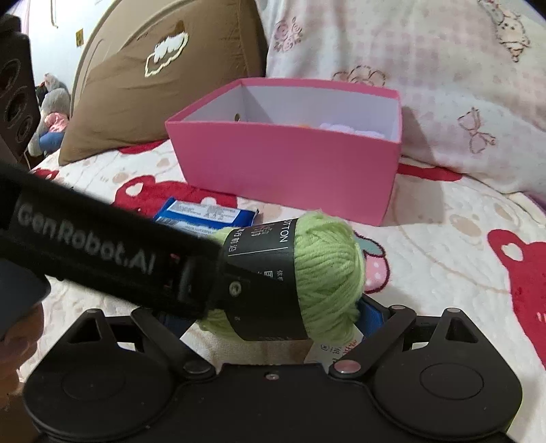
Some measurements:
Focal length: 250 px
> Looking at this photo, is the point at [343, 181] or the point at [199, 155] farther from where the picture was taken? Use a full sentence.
Given the point at [343, 181] and the point at [199, 155], the farther one from the lens is the point at [199, 155].
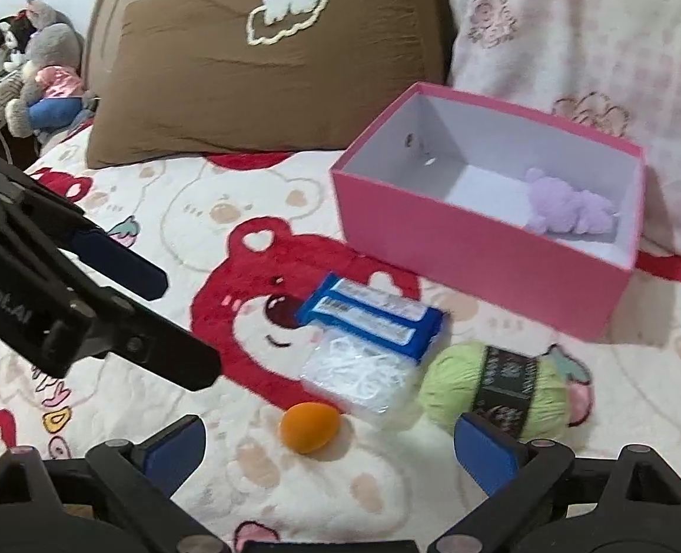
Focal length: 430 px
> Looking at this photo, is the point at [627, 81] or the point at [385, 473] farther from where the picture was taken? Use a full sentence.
Given the point at [627, 81] and the point at [385, 473], the farther one from the lens is the point at [627, 81].
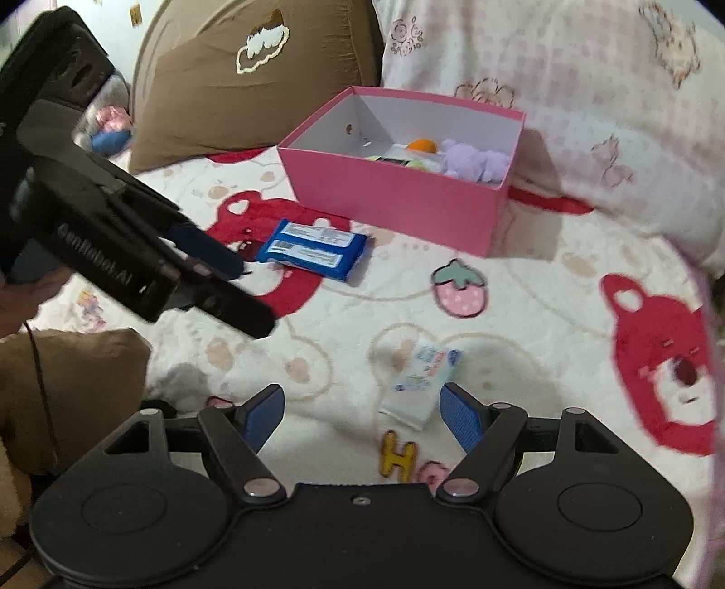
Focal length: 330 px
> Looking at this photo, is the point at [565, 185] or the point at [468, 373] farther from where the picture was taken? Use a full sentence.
Given the point at [565, 185] and the point at [468, 373], the farther one from the lens is the point at [565, 185].
